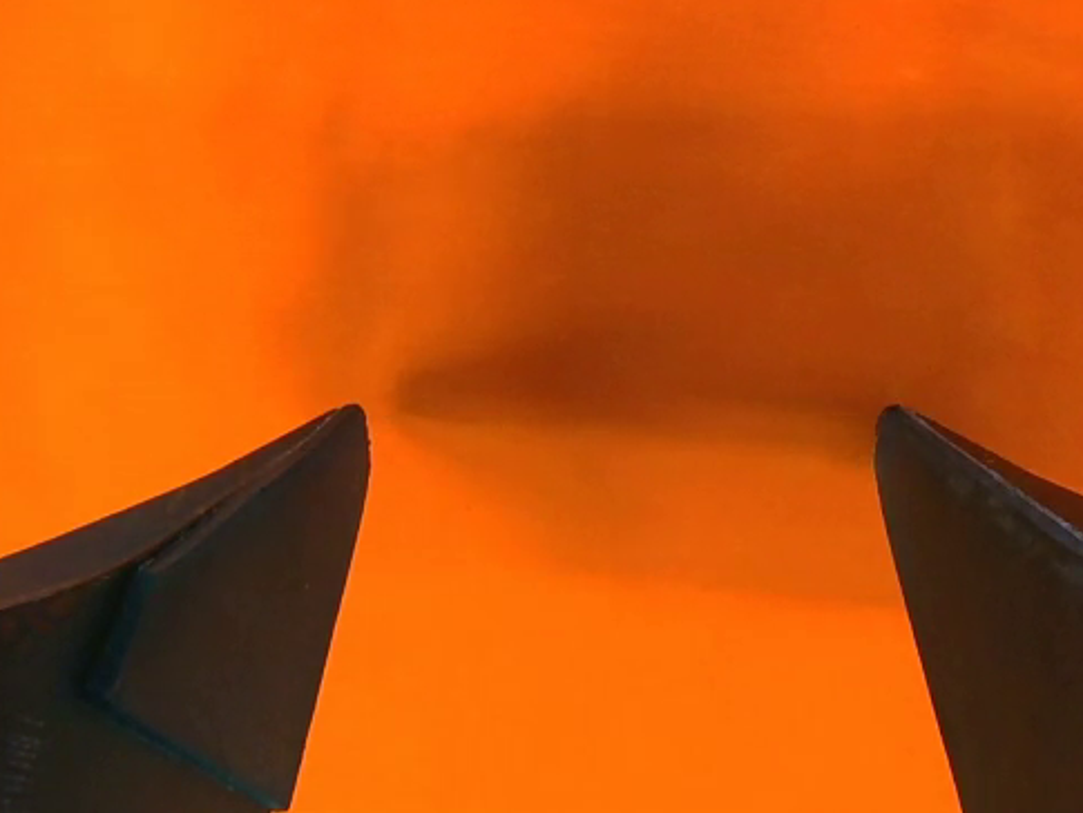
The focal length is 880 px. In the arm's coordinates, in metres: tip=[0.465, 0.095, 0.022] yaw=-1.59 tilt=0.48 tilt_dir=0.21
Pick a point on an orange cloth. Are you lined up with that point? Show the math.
Orange cloth: pixel (626, 130)
Going straight down, the gripper lands at: (624, 407)
Gap right in the image ≈ 0.001 m
Gap up in the image ≈ 0.049 m
Image right, in the arm's axes = (cos(yaw), sin(yaw)) = (cos(-1.59), sin(-1.59)) = (-0.019, -1.000)
Image up, in the arm's axes = (-sin(yaw), cos(yaw)) = (1.000, -0.019)
Move = gap right × image right + gap up × image up = 0.001 × (-0.019, -1.000) + 0.049 × (1.000, -0.019) = (0.049, -0.002) m
Target = tip + move = (0.465, 0.095) + (0.049, -0.002) = (0.514, 0.093) m
Distance to move = √(0.049² + (-0.002)²) = 0.049 m
Lined up (within 0.02 m)? 0.049 ≥ 0.02, so no
